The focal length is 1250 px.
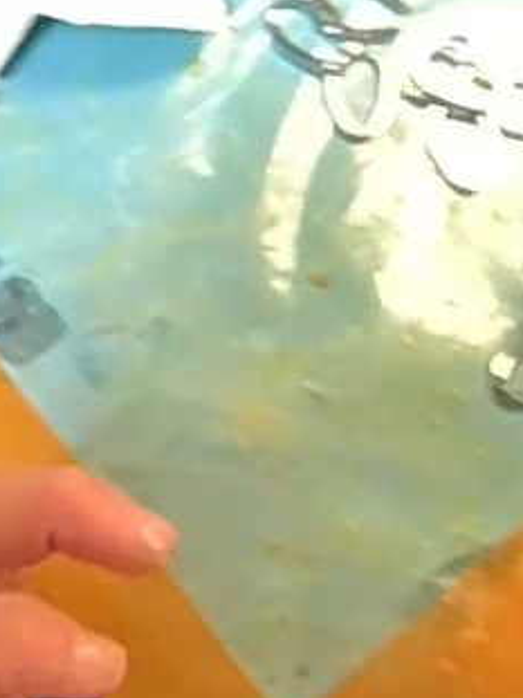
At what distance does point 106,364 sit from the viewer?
347mm

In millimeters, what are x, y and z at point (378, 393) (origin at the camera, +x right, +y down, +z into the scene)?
(32, 12, 346)

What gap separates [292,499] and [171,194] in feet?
0.304

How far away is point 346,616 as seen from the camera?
0.336m

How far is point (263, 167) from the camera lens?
0.361m

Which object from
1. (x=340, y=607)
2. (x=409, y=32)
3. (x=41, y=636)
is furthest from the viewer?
(x=409, y=32)

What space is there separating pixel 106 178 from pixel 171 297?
0.130 feet

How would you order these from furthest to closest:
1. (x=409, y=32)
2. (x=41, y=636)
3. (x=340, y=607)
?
(x=409, y=32), (x=340, y=607), (x=41, y=636)

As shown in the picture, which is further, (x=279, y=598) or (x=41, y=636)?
(x=279, y=598)

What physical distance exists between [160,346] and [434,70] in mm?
117

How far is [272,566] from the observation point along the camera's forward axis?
33.8 centimetres

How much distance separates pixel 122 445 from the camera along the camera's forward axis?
340 millimetres

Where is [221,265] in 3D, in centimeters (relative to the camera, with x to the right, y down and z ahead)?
(-1.1, -2.4, 35.3)

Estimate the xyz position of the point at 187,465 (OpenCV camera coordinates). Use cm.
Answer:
(-2.0, 3.1, 34.0)

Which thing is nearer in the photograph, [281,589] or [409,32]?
[281,589]

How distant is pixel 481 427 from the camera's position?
0.347 m

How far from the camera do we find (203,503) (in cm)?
33.8

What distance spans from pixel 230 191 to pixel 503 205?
0.260 feet

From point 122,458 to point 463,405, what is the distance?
0.094 meters

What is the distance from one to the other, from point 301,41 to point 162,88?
0.045 m

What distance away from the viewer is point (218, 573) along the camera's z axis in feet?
1.105

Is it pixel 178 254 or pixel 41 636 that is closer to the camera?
pixel 41 636

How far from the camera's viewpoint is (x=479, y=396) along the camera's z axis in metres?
0.347
